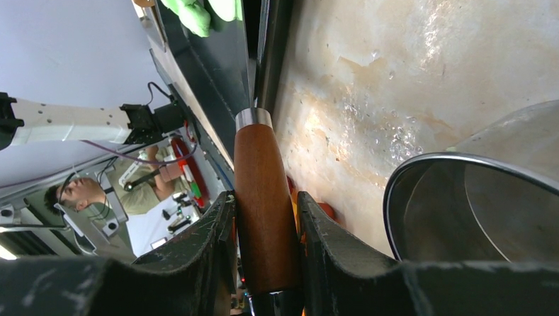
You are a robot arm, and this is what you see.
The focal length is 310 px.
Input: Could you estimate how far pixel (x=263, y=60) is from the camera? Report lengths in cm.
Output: Roughly 16.4 cm.
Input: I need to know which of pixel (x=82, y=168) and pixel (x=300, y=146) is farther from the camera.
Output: Pixel (x=82, y=168).
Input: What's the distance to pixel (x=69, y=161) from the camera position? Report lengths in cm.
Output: Roughly 95.6 cm.
